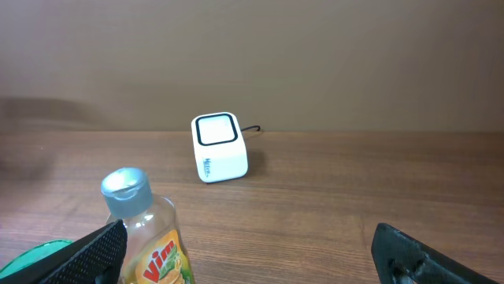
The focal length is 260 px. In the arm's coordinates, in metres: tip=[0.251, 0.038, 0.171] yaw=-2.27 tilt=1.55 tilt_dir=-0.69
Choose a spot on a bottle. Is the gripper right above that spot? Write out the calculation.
Bottle: at (156, 263)
Where the gripper would land: below the image
Offset right in the image ~ -0.077 m
Offset up in the image ~ 0.061 m
Image right, in the arm's axes = (cos(yaw), sin(yaw)) = (cos(-2.27), sin(-2.27)) = (-0.644, -0.765)
Image up, in the arm's axes = (-sin(yaw), cos(yaw)) = (0.765, -0.644)
Move = offset right * image right + offset up * image up = -0.077 * (-0.644, -0.765) + 0.061 * (0.765, -0.644) = (0.096, 0.020) m
Target = tip + move = (0.251, 0.038) + (0.096, 0.020) = (0.347, 0.058) m
Length of the move = sqrt(0.096**2 + 0.020**2) = 0.098 m
Lined up (within 0.02 m)? 0.098 >= 0.02, so no
